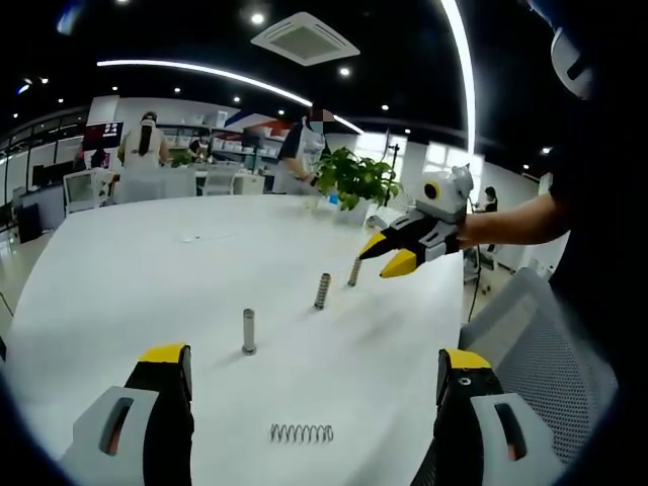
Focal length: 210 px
Estimate the distance from the camera to point (258, 388). Measure in inches.
It's about 6.7 in away.
Which has more distance from the camera: point (389, 110) or point (376, 216)?
Farther: point (389, 110)
Is the camera closer to point (299, 67) than to point (290, 379)?
No.
Let me know the depth of point (166, 112). Measure in inches.
The camera is 120.2 in from point (166, 112).
If you measured straight from point (285, 322) to point (299, 67) with a ruler, what would you get? Measure in inches.
Estimated: 173.0 in.
Can you tell how far point (285, 322) is from the camera? Measure in inches.
That's 10.8 in.
